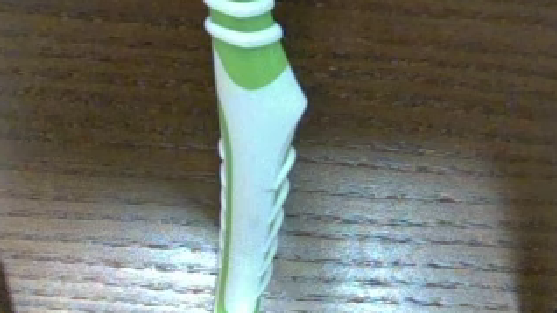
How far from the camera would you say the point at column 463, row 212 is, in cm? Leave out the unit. 9.2
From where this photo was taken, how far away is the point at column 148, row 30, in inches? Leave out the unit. 3.1
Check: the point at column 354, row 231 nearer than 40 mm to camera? no
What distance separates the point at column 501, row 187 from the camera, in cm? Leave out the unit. 9.0
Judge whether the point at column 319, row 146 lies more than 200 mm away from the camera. no
